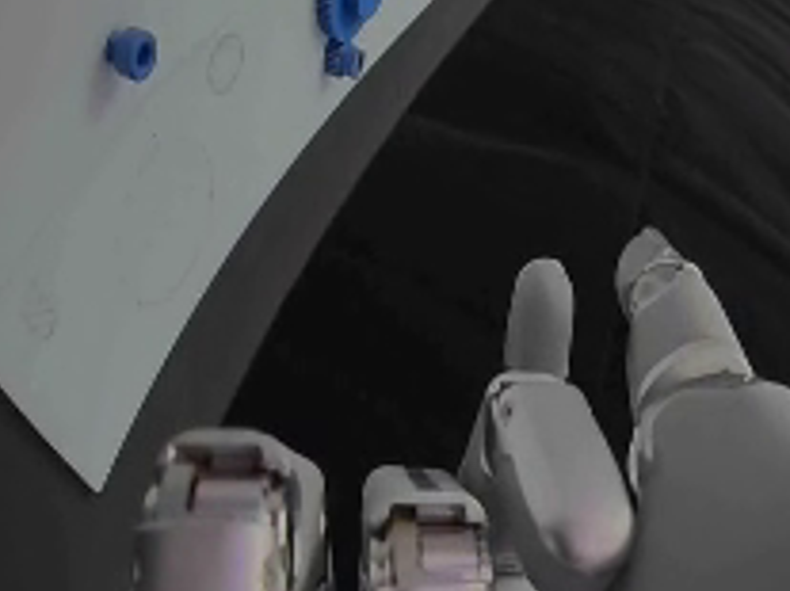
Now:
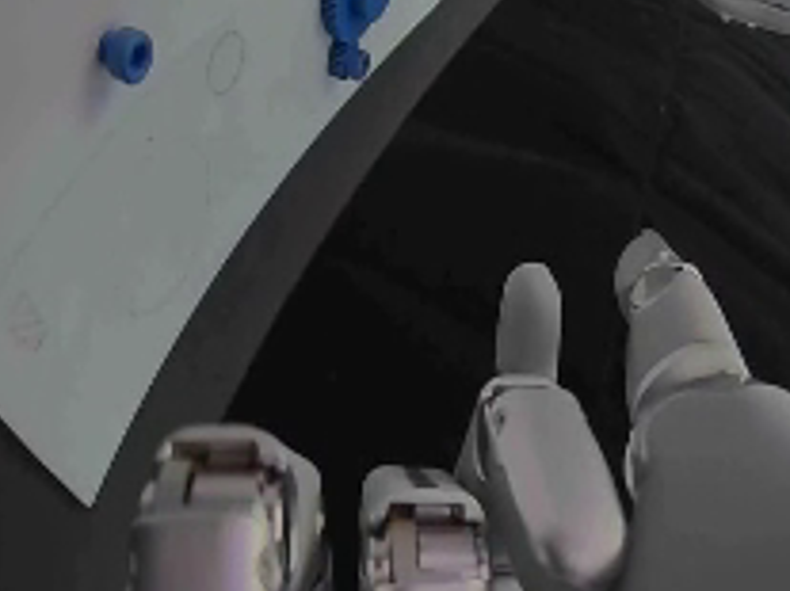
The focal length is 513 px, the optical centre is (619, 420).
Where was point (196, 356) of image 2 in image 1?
[201, 348]
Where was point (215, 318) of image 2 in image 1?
[219, 310]
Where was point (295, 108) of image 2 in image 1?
[294, 105]
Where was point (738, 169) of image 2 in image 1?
[736, 158]
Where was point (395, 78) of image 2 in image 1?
[391, 73]
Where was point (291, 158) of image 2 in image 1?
[291, 154]
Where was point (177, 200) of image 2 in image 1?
[181, 194]
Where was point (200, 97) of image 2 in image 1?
[202, 95]
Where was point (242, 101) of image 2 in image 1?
[242, 98]
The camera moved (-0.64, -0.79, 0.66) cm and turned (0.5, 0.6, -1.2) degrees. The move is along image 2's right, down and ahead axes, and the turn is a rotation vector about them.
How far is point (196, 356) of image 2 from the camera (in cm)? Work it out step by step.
Same point in image 1: (201, 348)
Lens distortion: too large to triangulate
Depth by eye ≈ 23.2 cm
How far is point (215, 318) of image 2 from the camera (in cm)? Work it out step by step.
Same point in image 1: (219, 310)
Lens distortion: too large to triangulate
Depth by eye ≈ 24.1 cm
